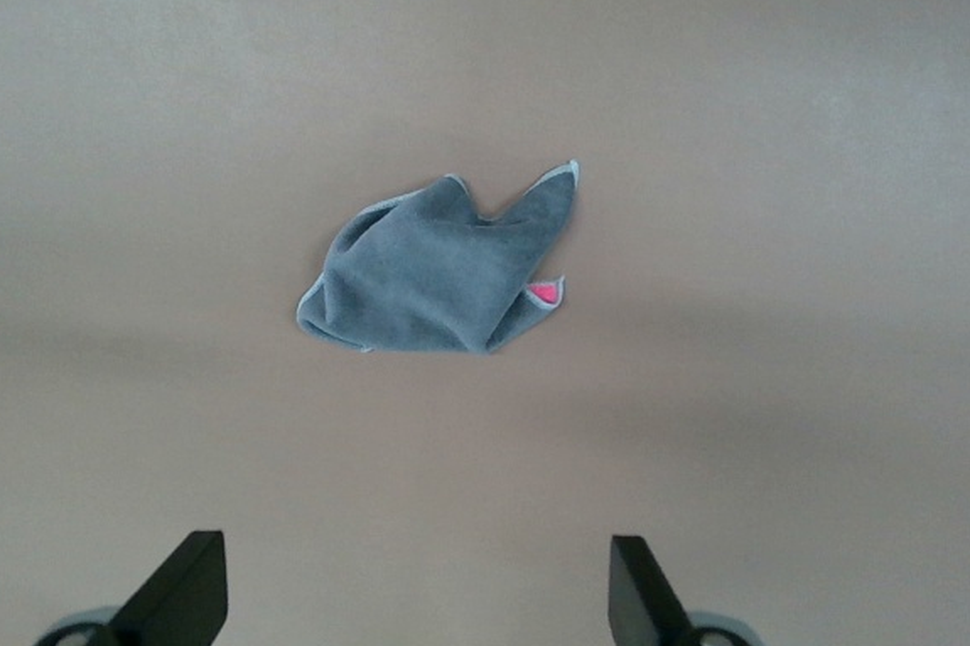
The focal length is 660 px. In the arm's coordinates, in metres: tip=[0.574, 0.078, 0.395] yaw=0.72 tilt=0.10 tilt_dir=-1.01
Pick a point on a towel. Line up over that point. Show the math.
Towel: at (424, 274)
Where the gripper would land: (458, 283)
Gap right in the picture ≈ -0.027 m
Gap up in the picture ≈ 0.008 m
Picture right, in the arm's axes = (cos(yaw), sin(yaw)) = (cos(0.72), sin(0.72)) = (0.752, 0.659)
Picture up, in the arm's axes = (-sin(yaw), cos(yaw)) = (-0.659, 0.752)
Move = gap right × picture right + gap up × picture up = -0.027 × (0.752, 0.659) + 0.008 × (-0.659, 0.752) = (-0.026, -0.012) m
New position = tip + move = (0.574, 0.078) + (-0.026, -0.012) = (0.548, 0.066) m
Length of the move = √((-0.026)² + (-0.012)²) = 0.029 m
Lined up before moving (within 0.02 m)? 0.029 ≥ 0.02, so no
